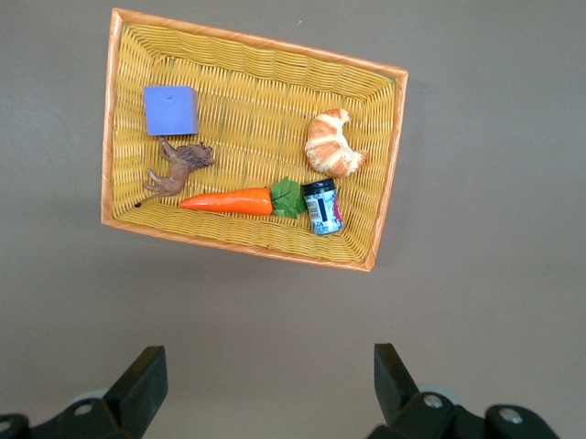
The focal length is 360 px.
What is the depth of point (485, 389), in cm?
61.9
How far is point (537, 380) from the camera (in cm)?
62.0
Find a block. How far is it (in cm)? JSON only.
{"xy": [169, 104], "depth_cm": 46.4}
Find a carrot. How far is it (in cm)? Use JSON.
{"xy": [249, 201], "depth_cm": 51.7}
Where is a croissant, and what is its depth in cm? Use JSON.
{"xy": [330, 155], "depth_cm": 50.0}
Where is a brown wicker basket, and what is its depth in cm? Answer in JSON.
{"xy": [261, 87], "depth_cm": 52.2}
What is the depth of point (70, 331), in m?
0.57
